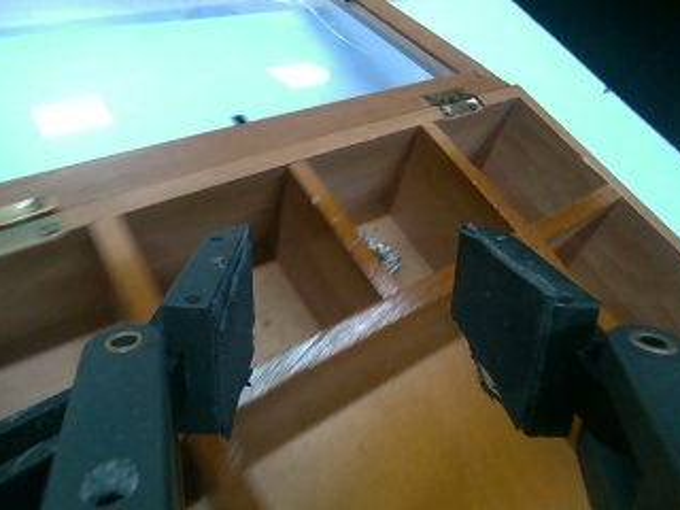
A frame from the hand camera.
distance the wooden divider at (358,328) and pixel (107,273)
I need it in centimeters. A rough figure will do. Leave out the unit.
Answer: 7
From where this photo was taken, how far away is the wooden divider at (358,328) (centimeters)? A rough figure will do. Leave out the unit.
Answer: 13
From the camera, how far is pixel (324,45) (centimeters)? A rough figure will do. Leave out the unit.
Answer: 29
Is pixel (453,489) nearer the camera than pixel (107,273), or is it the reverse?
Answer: pixel (107,273)
